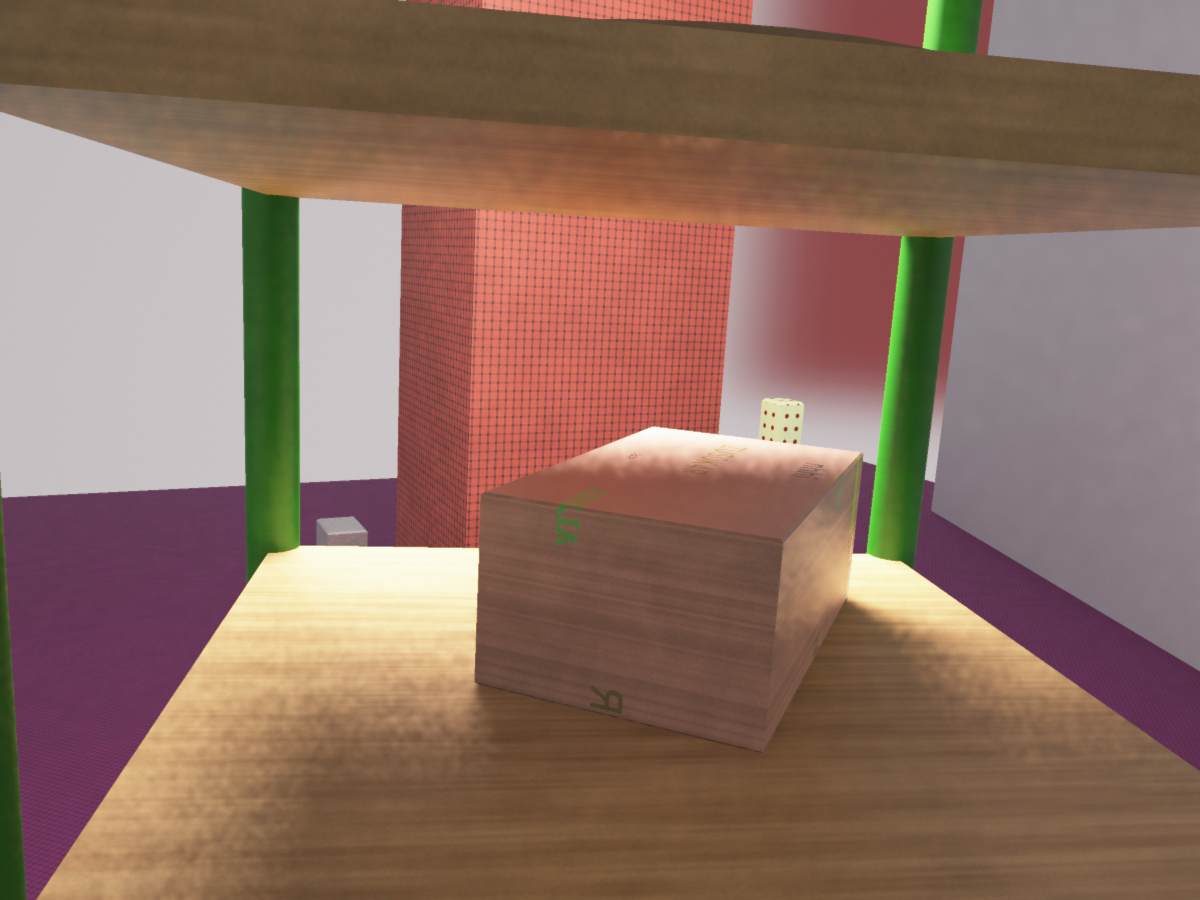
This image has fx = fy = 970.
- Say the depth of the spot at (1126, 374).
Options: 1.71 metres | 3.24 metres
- 3.24 metres
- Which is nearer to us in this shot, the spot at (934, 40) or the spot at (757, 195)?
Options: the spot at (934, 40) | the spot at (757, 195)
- the spot at (757, 195)
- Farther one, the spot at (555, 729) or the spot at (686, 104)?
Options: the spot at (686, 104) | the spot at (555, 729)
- the spot at (555, 729)
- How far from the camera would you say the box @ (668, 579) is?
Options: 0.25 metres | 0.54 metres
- 0.25 metres
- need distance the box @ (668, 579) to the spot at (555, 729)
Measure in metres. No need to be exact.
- 0.05 metres.
